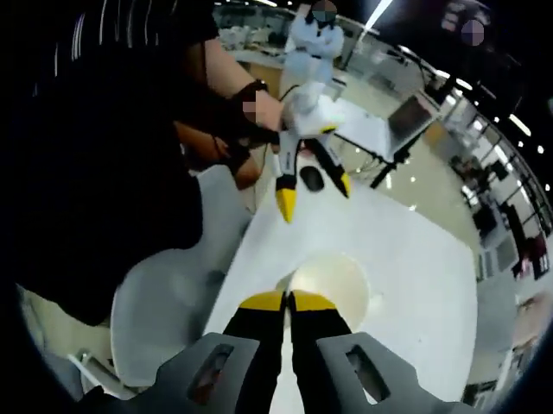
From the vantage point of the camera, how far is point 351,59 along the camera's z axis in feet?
12.475

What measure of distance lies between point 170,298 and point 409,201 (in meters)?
2.686

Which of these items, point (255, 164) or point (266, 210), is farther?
point (255, 164)

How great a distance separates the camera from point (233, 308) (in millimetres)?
319

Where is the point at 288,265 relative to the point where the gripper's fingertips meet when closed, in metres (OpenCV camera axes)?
(-0.006, 0.070, 0.271)

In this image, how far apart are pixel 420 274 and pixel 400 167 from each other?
2647 millimetres

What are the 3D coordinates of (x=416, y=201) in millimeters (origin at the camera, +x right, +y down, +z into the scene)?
(1882, -118, 2169)

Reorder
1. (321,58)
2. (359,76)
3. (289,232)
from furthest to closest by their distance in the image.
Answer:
(359,76)
(321,58)
(289,232)

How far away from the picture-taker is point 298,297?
10.0 cm

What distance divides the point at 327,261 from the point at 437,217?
10.111 ft

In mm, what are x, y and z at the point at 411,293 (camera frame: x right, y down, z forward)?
(388, 260, 423)

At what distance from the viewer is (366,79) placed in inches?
159.64

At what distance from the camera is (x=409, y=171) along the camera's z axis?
8.447ft

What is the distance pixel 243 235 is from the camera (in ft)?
1.410

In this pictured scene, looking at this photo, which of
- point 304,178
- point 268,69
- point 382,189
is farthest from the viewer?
point 382,189

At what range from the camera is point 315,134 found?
24.2cm

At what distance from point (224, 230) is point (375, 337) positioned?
44.8 cm

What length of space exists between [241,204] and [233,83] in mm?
256

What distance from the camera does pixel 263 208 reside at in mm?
464

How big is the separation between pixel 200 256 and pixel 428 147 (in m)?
5.524

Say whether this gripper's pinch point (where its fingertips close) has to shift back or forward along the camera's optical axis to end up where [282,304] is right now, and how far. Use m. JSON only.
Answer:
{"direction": "back", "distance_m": 0.035}

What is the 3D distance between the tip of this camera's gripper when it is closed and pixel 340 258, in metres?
0.037

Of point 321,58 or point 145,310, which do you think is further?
point 321,58

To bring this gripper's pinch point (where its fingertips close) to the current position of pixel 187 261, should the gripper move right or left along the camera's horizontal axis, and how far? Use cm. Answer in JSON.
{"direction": "left", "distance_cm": 18.1}

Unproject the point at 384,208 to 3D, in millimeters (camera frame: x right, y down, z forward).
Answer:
(351, -4, 584)

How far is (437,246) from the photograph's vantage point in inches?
22.26
